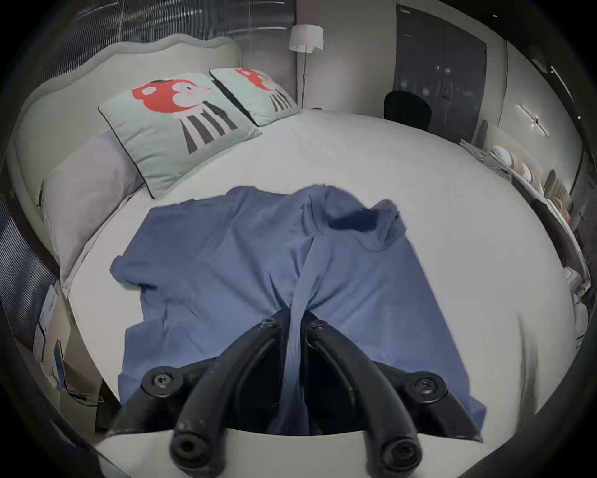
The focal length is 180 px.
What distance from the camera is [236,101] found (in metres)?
0.59

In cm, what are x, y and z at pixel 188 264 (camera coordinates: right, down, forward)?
(-12.9, 3.1, 18.0)

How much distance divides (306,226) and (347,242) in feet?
0.17

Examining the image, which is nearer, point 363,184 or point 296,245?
point 296,245

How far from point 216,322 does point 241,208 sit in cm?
15.3

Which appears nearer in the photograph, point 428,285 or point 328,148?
point 428,285

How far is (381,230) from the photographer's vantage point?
0.685 ft

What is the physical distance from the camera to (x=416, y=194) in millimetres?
288

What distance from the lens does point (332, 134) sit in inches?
20.85

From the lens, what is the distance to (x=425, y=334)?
12.5 cm

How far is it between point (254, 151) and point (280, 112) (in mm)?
460

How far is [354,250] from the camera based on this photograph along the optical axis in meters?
0.19

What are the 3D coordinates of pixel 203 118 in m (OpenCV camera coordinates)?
(-0.250, -0.315, 0.348)

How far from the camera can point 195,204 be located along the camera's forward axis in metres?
0.25

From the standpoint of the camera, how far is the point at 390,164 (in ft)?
1.23

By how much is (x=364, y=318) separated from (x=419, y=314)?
0.06 m

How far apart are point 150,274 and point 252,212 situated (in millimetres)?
156

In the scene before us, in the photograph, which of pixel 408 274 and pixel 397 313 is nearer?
pixel 397 313

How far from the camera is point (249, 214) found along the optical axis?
0.23 meters

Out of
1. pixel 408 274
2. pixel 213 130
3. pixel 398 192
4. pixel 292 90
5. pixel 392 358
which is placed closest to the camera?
pixel 392 358

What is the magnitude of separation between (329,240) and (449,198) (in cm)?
32.1

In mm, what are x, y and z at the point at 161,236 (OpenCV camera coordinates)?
(-194, -4, 201)

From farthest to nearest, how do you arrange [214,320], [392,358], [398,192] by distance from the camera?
[398,192] → [214,320] → [392,358]
